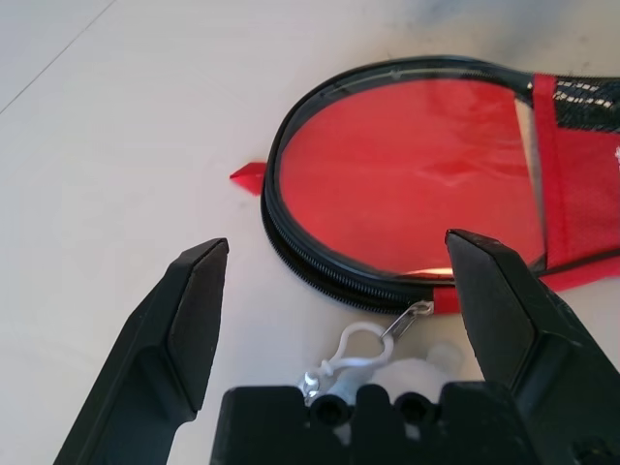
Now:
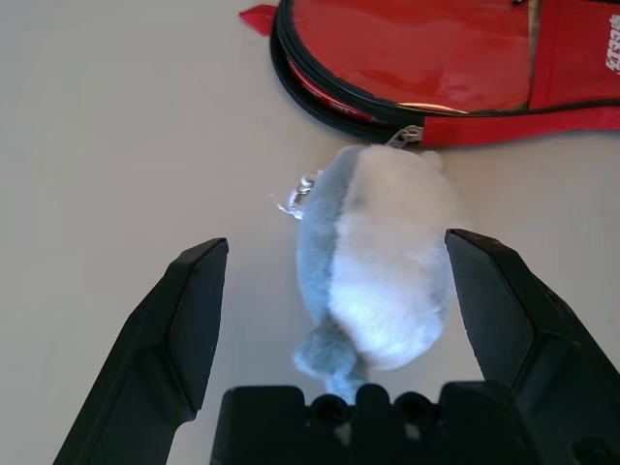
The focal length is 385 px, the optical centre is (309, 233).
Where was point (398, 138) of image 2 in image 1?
[408, 314]
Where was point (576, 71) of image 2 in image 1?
[592, 216]
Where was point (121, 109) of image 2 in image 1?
[116, 291]
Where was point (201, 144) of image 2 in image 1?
hidden
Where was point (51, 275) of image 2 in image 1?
out of view
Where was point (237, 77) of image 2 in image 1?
[232, 244]
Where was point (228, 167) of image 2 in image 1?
[226, 353]
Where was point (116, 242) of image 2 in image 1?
hidden
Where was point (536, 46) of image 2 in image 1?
[541, 188]
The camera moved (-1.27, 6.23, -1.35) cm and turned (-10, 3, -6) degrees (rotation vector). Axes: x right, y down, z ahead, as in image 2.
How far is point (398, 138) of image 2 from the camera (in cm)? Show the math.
Same point in image 1: (408, 314)
Lens distortion: small
Corrected for the turn = (408, 314) rotated by (10, -3, 6) degrees = (380, 254)
Shift in y = 254 − 138 = 116 px
Pixels from centre = 254 − 233 = 21 px
Depth = (focal length × move down − pixels from centre × move ahead) ÷ shift = (385 × 6.23 − 21 × (-1.35)) ÷ 116 = (2398.55 − (-28.35)) ÷ 116 = 2426.9 ÷ 116 = 20.9 cm
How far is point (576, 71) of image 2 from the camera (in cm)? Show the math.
Same point in image 1: (592, 216)
Lens distortion: small
Corrected for the turn = (592, 216) rotated by (10, -3, 6) degrees = (570, 178)
Shift in y = 178 − 71 = 107 px
Pixels from centre = 178 − 233 = -55 px
Depth = (focal length × move down − pixels from centre × move ahead) ÷ shift = (385 × 6.23 − (-55) × (-1.35)) ÷ 107 = (2398.55 − 74.25) ÷ 107 = 2324.3 ÷ 107 = 21.7 cm
